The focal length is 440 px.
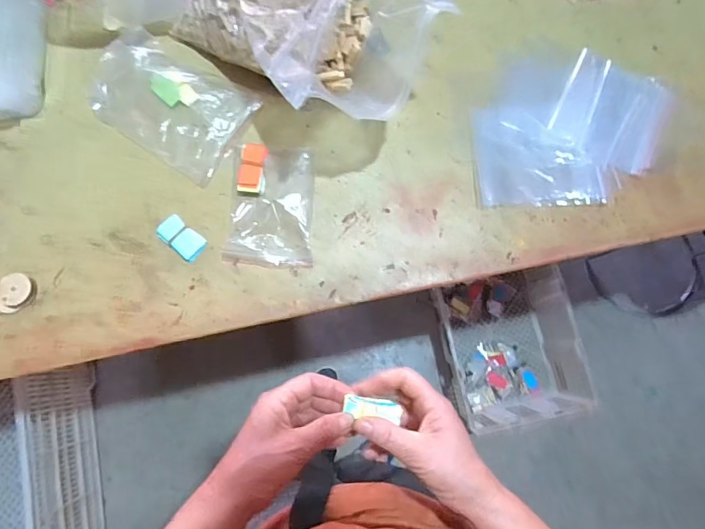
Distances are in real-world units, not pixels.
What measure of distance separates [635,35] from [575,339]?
771mm

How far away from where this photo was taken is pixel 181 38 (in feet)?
2.19

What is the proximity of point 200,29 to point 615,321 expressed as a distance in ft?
4.47

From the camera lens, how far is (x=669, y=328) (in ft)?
4.53

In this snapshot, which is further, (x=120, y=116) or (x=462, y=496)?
(x=120, y=116)

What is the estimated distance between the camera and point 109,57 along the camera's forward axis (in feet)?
2.10

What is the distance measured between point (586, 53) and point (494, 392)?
0.93m

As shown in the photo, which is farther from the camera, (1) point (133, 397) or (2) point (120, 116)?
(1) point (133, 397)

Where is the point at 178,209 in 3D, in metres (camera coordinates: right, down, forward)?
(-0.247, -0.078, 0.625)

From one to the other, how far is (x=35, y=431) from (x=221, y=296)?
29.67 inches

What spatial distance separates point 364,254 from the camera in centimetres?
61.4

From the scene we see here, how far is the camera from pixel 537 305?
4.390 ft

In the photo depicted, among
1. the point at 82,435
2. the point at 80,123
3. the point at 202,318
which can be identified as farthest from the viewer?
the point at 82,435

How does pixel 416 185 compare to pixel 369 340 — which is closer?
pixel 416 185

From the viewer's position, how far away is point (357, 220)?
2.052 ft

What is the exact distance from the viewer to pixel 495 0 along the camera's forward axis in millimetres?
710

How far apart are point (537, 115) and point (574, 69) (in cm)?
10.2

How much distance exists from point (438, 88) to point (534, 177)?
19.6 centimetres

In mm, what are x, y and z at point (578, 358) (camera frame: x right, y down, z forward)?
(622, 259, 1206)

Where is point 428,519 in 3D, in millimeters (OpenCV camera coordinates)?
(71, 236, 406)

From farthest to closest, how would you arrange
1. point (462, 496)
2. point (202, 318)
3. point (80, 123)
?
point (80, 123), point (202, 318), point (462, 496)

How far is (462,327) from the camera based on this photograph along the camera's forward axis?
1336 mm

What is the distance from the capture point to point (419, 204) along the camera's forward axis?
637mm
